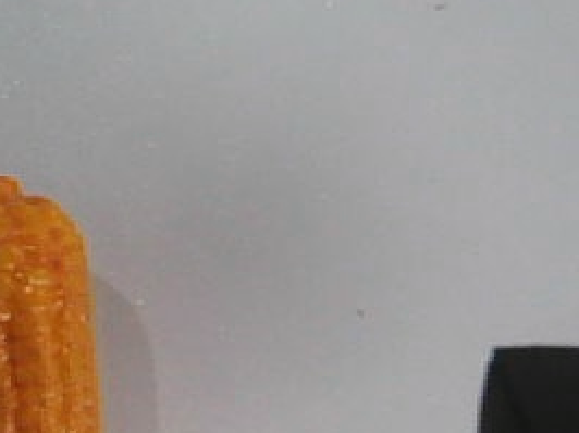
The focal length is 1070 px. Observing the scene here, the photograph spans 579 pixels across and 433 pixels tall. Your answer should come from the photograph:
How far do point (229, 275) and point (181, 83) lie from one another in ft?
0.167

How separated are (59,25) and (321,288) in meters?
0.095

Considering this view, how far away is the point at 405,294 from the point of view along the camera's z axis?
272mm

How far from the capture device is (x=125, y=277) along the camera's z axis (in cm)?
26.4

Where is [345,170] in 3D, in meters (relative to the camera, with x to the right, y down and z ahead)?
(0.014, -0.012, 0.275)

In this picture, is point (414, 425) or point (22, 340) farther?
point (414, 425)

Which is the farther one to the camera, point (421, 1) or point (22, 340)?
point (421, 1)

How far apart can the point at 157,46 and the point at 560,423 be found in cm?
19.4

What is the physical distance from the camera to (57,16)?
0.896 ft

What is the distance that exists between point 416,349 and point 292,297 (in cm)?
3.3

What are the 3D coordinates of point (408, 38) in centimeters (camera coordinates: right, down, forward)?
(3.1, -4.7, 28.3)

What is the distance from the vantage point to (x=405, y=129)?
27.9cm

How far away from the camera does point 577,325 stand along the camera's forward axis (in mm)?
275

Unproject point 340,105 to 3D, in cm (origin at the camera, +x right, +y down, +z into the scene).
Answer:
(1.3, -2.9, 27.8)

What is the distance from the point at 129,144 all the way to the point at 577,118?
4.56 inches

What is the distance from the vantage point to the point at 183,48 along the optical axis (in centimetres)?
27.6

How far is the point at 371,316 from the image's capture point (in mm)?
270

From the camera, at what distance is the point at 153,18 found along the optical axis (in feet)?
0.906

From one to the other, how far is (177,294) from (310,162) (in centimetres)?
4.8

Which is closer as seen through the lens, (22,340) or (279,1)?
(22,340)

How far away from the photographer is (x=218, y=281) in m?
0.267
